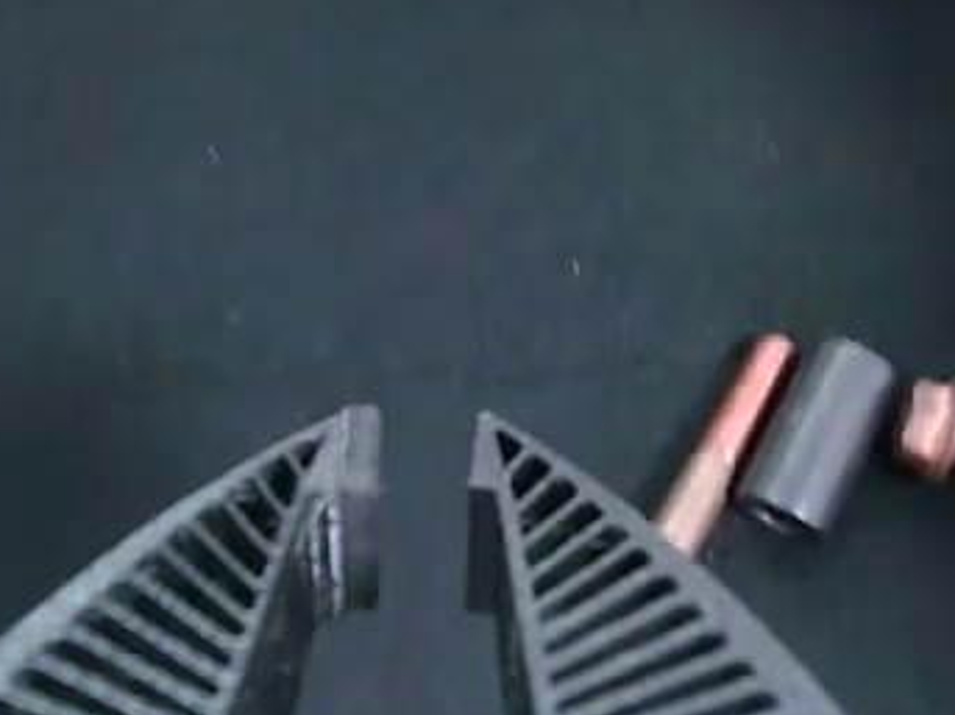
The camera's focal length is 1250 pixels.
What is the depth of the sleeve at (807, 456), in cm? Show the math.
True size: about 3.6 cm
Endpoints: (775, 519), (865, 347)
Size in pixels = sqrt((865 - 775)^2 + (519 - 347)^2) = 194 px
Distance from the camera = focal length * true size / size in pixels = 1250 * 3.6 / 194 = 23.2 cm
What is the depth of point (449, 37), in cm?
28.5
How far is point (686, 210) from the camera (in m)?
0.26
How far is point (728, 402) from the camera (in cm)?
23.6
